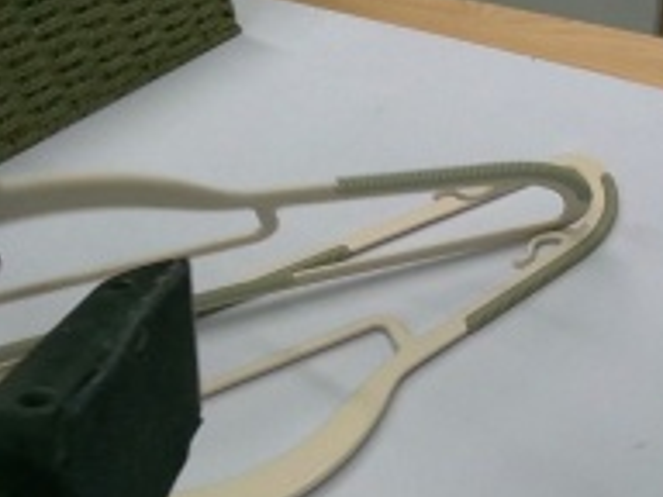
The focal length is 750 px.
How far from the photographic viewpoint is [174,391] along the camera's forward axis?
0.092 metres

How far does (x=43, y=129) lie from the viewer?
0.497 m

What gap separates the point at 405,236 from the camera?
0.356 m

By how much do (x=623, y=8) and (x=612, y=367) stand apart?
56.25 inches

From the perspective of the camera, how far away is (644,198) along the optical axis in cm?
34.2

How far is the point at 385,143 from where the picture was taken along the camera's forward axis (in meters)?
0.423

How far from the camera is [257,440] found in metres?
0.283

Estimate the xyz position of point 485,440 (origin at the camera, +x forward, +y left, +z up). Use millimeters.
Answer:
(262, -55, -68)

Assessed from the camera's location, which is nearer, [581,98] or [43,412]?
[43,412]

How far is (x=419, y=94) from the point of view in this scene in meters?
0.455

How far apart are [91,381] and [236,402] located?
0.231 meters

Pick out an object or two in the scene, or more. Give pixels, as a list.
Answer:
- raised hanger (184, 198)

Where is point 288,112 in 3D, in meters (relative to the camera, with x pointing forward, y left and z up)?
(0.471, 0.025, 0.085)

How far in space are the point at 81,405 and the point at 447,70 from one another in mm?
432

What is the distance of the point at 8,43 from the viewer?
0.465 metres

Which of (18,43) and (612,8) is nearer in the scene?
(18,43)

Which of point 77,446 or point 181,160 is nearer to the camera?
point 77,446

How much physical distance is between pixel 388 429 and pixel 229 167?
21.1 cm
